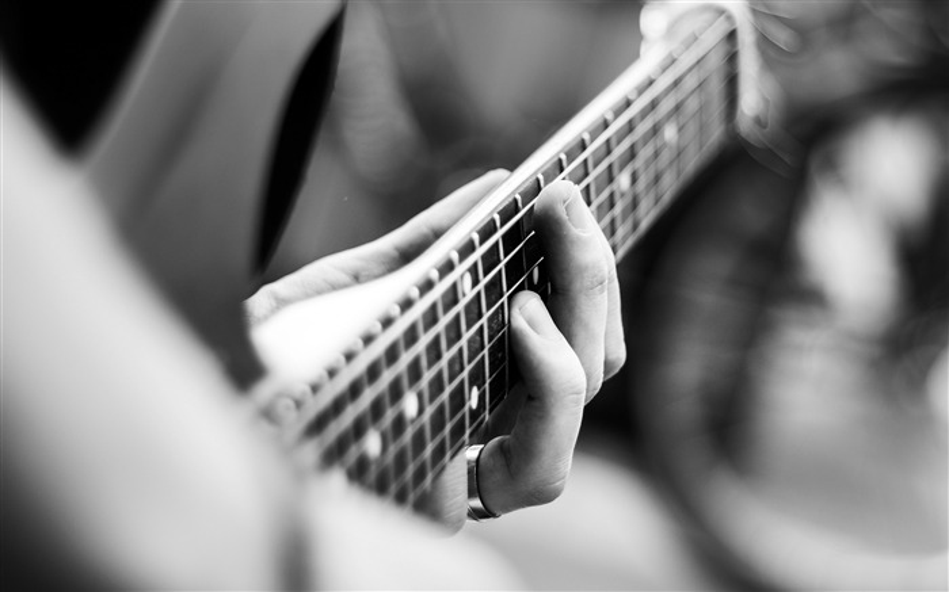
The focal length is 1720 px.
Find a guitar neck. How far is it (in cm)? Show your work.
Pixel: (505, 258)
Edges: (330, 465), (732, 26)
Size in the image = √((732 - 330)² + (465 - 26)²) = 595 px
Actual size ≈ 32.0 cm
Depth = focal length × actual size / size in the image = 1720 × 32.0 / 595 = 92.5 cm
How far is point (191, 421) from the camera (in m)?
0.62
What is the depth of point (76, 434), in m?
0.60
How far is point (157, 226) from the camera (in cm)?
74.1
